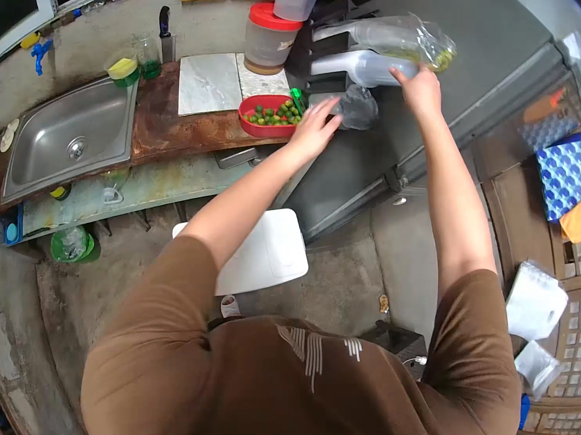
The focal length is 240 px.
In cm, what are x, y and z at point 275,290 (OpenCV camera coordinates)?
(-9.3, 45.6, 145.0)

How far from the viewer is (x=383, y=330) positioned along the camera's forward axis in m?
1.70

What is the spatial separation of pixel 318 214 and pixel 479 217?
86.8 centimetres

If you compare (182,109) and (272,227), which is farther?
(272,227)

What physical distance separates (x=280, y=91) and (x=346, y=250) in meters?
1.26

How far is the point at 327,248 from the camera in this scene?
5.501 ft

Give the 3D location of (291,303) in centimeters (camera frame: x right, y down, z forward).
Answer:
(1.0, 55.2, 148.6)

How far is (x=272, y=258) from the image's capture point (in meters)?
1.10

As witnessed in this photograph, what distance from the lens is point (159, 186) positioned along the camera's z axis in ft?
2.96

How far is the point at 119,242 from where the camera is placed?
1.32 m

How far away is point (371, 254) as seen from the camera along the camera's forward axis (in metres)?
1.76

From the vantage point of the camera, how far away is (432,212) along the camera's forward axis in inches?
12.33

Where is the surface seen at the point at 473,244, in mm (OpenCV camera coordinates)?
(246, 33, 253)

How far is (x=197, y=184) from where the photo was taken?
94.3 cm

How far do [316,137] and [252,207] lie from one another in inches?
6.63

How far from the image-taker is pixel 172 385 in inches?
5.02

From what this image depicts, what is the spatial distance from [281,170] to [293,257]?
76.8 cm

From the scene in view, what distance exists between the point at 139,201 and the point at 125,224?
64.8cm

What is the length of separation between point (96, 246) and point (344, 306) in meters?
1.79
